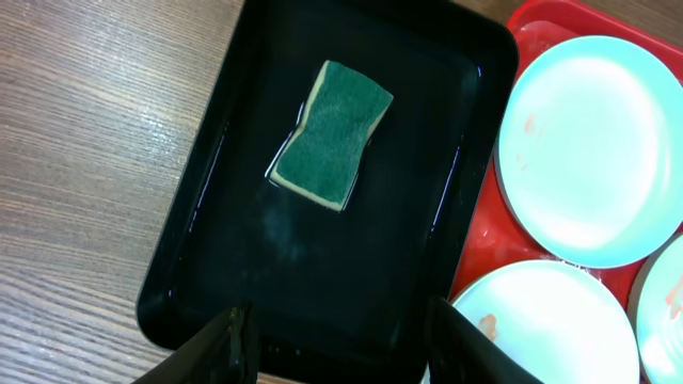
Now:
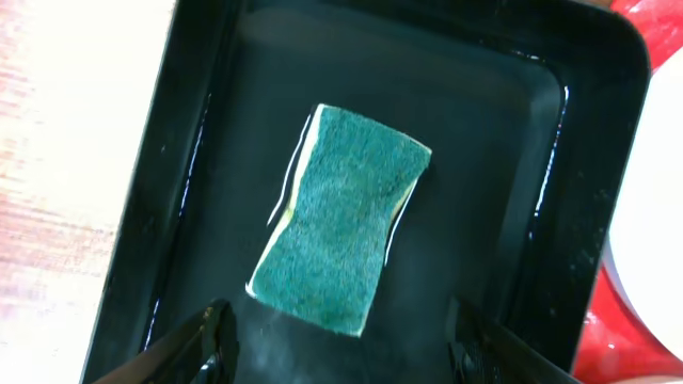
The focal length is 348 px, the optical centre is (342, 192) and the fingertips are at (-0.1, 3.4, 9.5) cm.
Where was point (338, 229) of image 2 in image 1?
[333, 136]
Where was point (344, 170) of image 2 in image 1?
[339, 100]
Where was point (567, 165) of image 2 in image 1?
[476, 118]
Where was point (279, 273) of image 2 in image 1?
[294, 161]
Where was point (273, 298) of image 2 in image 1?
[290, 175]
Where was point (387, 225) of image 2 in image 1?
[363, 140]
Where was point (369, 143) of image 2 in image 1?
[356, 86]
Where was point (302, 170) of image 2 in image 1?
[312, 99]
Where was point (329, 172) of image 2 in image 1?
[330, 101]
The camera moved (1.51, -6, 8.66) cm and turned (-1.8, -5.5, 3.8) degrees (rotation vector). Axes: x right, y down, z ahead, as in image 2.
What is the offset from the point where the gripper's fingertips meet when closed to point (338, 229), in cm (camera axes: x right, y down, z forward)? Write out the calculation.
Same point in image 1: (333, 136)
Lens distortion: small
With the camera's turn undone = (333, 136) rotated by (1.8, 5.5, -3.8) degrees = (362, 124)
Disparity in y = 124 - 229 = -105 px
Pixels from centre = 124 - 192 = -68 px
Depth = (focal length × move down - pixels from centre × move ahead) / disparity = (348 × (-6) - (-68) × 8.66) / (-105) = (-2088 - (-588.88)) / (-105) = -1499.12 / (-105) = 14.3 cm
Right of the camera = (x - centre x) × depth / focal length = (338 - 342) × 14.3 / 348 = -0.2 cm
Down from the camera = (y - centre y) × depth / focal length = (229 - 192) × 14.3 / 348 = 1.5 cm
From the fingertips = (right, down, depth) - fingertips = (-0.2, 1.5, 14.3) - (-0.1, 3.4, 9.5) = (-0.1, -1.9, 4.8) cm
Between the fingers? no
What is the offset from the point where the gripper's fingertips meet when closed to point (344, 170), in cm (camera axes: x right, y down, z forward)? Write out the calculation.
Same point in image 1: (339, 100)
Lens distortion: small
With the camera's turn undone = (339, 100) rotated by (1.8, 5.5, -3.8) degrees = (366, 87)
Disparity in y = 87 - 170 = -83 px
Pixels from centre = 87 - 192 = -105 px
Depth = (focal length × move down - pixels from centre × move ahead) / disparity = (348 × (-6) - (-105) × 8.66) / (-83) = (-2088 - (-909.3)) / (-83) = -1178.7 / (-83) = 14.2 cm
Right of the camera = (x - centre x) × depth / focal length = (344 - 342) × 14.2 / 348 = 0.1 cm
Down from the camera = (y - centre y) × depth / focal length = (170 - 192) × 14.2 / 348 = -0.9 cm
From the fingertips = (right, down, depth) - fingertips = (0.1, -0.9, 14.2) - (-0.1, 3.4, 9.5) = (0.2, -4.3, 4.7) cm
Between the fingers? no
